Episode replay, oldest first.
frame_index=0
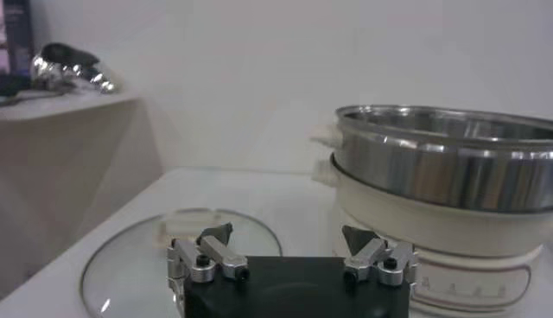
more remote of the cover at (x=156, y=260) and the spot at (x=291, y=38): the spot at (x=291, y=38)
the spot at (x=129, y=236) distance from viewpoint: 19.3 inches
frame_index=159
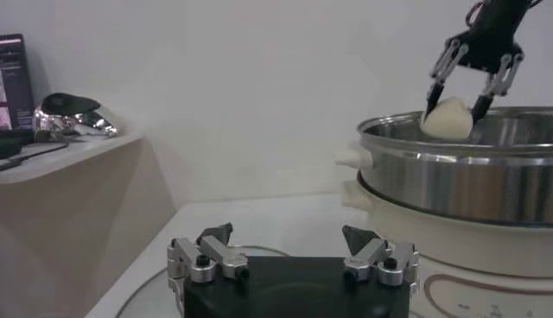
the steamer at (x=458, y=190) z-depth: 10.5 inches
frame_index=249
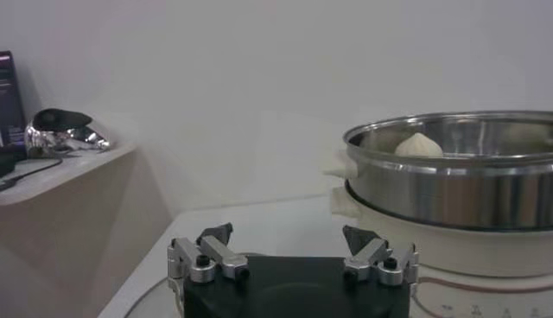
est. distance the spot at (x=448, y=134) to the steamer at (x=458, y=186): 10.1 inches
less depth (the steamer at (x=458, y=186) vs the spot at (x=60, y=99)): the steamer at (x=458, y=186)
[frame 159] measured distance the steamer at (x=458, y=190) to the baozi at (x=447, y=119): 6.7 inches
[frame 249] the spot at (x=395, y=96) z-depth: 27.4 inches
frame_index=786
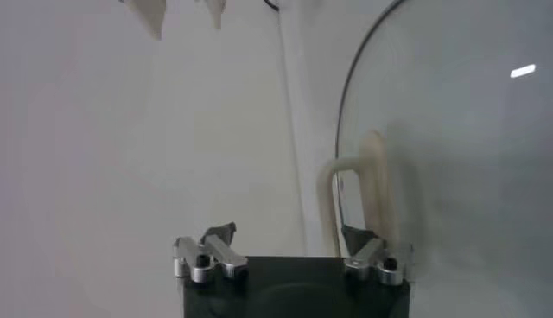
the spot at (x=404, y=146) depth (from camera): 9.2 inches
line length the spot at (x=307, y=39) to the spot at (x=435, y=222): 12.3 inches
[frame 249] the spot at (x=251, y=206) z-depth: 29.7 inches
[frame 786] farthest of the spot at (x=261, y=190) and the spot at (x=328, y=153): the spot at (x=261, y=190)
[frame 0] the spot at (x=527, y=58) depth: 26.2 inches
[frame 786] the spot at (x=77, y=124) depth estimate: 20.7 inches
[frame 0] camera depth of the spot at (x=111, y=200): 33.8 inches
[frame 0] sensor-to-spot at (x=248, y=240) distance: 19.1 inches
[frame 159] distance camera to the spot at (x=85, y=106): 25.7 inches
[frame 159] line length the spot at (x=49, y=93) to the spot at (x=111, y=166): 9.1 inches
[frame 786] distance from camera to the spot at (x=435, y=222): 8.0 inches
